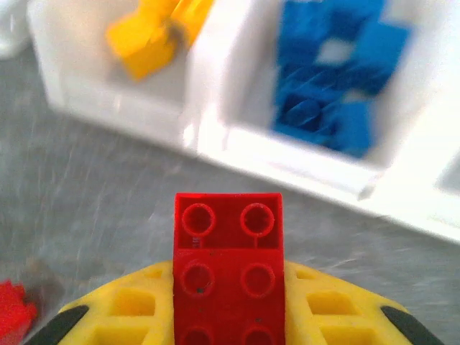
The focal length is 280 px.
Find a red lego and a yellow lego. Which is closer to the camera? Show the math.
Red lego: at (228, 254), depth ≈ 7.2 cm
Yellow lego: at (139, 39), depth ≈ 21.1 cm
Depths: 7.2 < 21.1
Answer: red lego
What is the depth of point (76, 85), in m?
0.191
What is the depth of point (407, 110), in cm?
15.7
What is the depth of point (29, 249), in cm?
20.6
